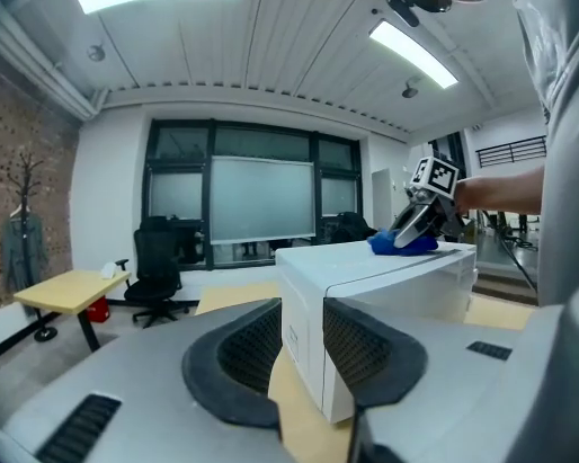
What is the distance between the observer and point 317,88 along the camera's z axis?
1923 mm

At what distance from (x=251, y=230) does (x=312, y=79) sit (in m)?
2.321

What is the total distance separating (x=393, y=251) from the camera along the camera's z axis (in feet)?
0.979

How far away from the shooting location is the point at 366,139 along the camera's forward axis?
2.744m

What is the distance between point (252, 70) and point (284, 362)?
8.674 feet

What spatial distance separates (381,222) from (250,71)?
9.669 ft

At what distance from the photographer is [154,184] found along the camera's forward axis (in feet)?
6.787

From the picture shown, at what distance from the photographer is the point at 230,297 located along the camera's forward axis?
751 mm

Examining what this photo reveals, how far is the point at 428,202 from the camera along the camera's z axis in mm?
251

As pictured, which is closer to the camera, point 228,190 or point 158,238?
point 158,238

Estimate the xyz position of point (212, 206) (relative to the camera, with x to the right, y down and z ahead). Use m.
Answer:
(-1.125, -0.347, 2.368)

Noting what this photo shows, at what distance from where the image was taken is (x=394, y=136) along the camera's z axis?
9.269 ft

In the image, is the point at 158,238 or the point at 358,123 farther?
the point at 358,123

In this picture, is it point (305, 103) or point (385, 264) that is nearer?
point (385, 264)

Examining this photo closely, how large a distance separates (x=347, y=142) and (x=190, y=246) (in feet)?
10.881

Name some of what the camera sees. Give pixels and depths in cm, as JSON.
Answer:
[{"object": "microwave", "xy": [391, 288], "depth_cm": 18.7}, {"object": "cloth", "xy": [391, 249], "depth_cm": 29.9}]

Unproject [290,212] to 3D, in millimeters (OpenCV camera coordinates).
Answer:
(7, -309, 2737)

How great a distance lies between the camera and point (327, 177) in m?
2.881
